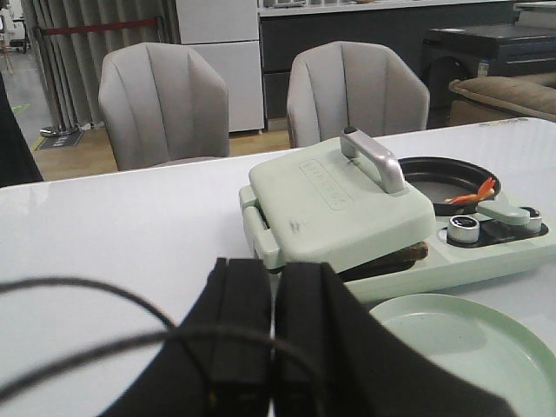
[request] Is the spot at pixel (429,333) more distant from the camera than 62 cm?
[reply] nope
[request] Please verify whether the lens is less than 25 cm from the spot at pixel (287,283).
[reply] yep
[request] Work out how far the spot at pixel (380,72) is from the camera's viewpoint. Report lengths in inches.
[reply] 56.5 in or so.
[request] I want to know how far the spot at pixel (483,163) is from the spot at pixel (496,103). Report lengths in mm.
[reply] My estimate is 998 mm.
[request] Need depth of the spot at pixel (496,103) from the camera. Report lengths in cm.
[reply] That's 168.6 cm.
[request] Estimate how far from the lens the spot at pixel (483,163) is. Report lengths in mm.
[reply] 844 mm from the camera.
